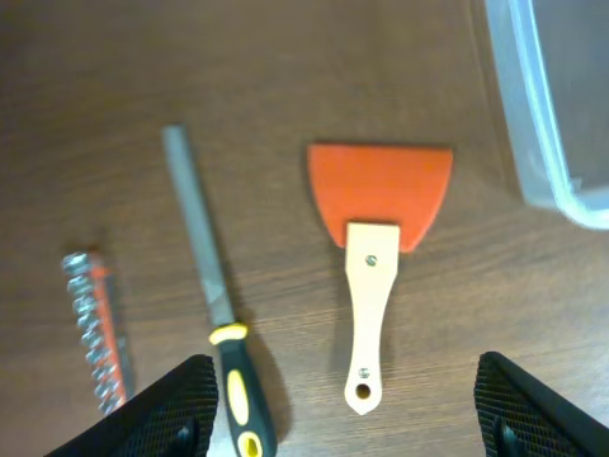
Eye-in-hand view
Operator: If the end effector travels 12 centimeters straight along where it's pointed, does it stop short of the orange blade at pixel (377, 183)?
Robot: Yes
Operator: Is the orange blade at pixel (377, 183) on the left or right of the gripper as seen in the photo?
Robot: Right
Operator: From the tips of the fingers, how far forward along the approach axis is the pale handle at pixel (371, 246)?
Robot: Roughly 16.8 centimeters
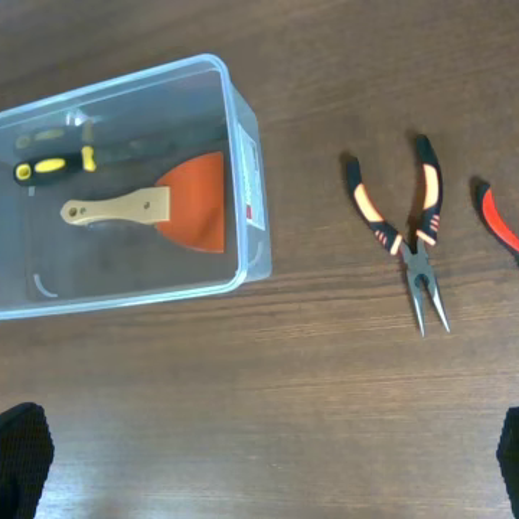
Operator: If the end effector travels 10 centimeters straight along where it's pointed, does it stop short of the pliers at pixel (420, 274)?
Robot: Yes
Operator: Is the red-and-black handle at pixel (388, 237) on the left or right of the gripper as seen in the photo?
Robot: Right
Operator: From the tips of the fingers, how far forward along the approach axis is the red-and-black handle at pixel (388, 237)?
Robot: Roughly 29.5 centimeters
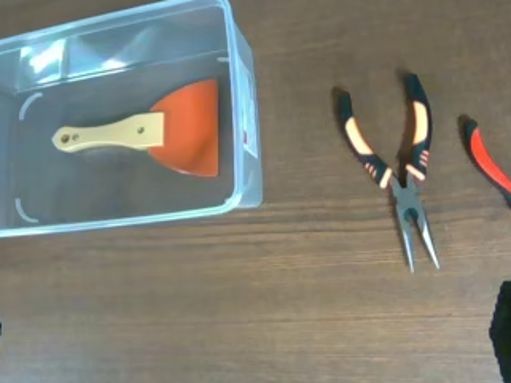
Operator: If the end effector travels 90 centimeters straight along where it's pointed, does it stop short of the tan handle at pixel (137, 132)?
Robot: No
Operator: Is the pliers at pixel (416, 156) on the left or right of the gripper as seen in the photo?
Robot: Right
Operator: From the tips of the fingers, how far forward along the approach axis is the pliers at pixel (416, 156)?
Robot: Roughly 30.8 centimeters
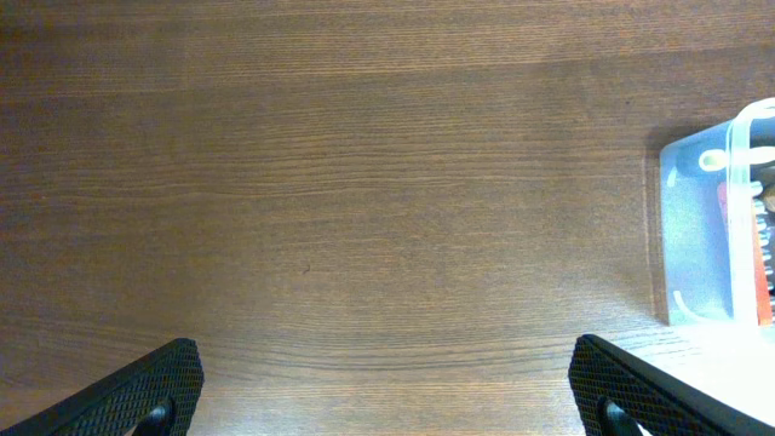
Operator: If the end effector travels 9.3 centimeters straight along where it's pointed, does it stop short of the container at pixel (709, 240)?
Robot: Yes
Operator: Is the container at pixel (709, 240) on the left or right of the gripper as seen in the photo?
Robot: Right
